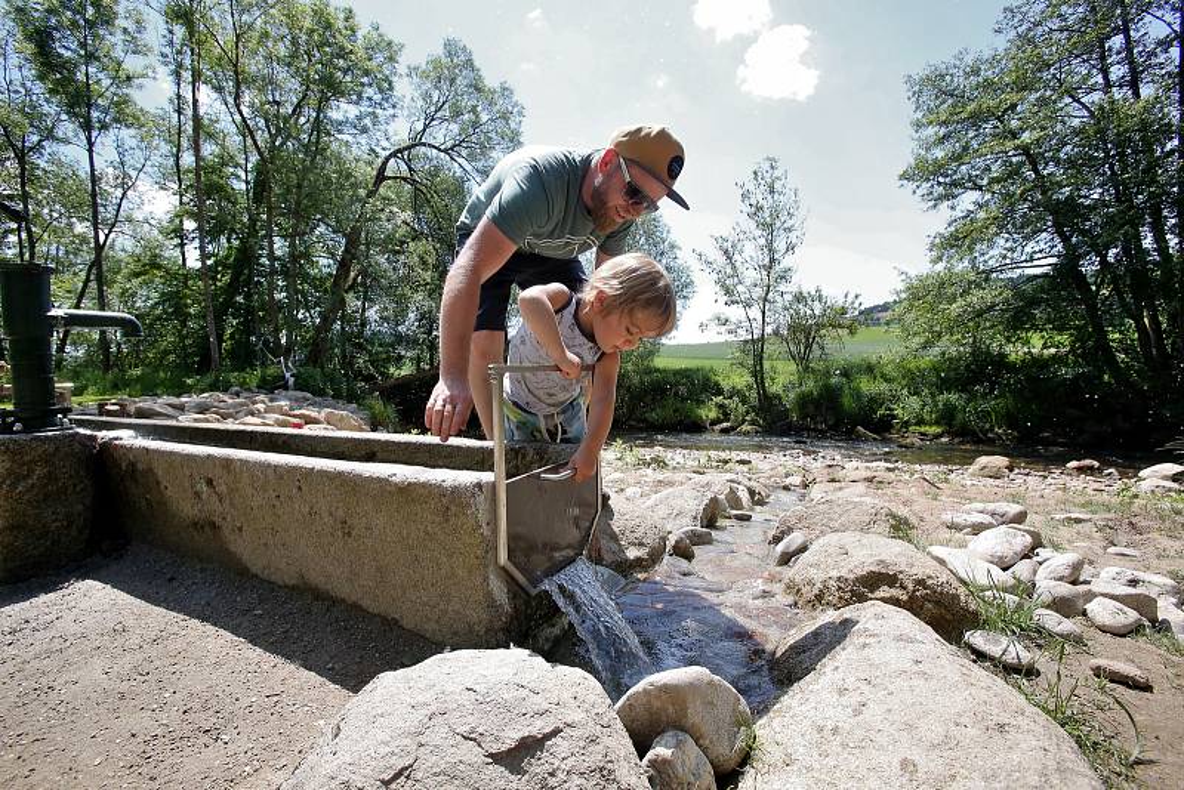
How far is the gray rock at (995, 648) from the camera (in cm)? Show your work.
Endpoints: (965, 632), (1035, 667)
Physical span ≈ 27.3 cm
Span in pixels = √((1035 − 965)² + (667 − 632)²) = 78 px
Focal length ≈ 580 px
Distance from the camera = focal length × physical span ÷ span in pixels = 580 × 27.3 ÷ 78 = 203.0 cm
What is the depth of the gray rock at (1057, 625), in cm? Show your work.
Endpoints: (1032, 612), (1083, 638)
Physical span ≈ 21.8 cm
Span in pixels = √((1083 − 1032)² + (638 − 612)²) = 57 px
Distance from the camera = focal length × physical span ÷ span in pixels = 580 × 21.8 ÷ 57 = 221.8 cm
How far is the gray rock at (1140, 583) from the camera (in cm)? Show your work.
Endpoints: (1100, 570), (1181, 593)
Physical span ≈ 40.5 cm
Span in pixels = √((1181 − 1100)² + (593 − 570)²) = 84 px
Distance from the camera = focal length × physical span ÷ span in pixels = 580 × 40.5 ÷ 84 = 279.6 cm
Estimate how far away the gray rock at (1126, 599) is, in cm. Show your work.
Endpoints: (1090, 584), (1157, 615)
Physical span ≈ 31.4 cm
Span in pixels = √((1157 − 1090)² + (615 − 584)²) = 74 px
Distance from the camera = focal length × physical span ÷ span in pixels = 580 × 31.4 ÷ 74 = 246.1 cm
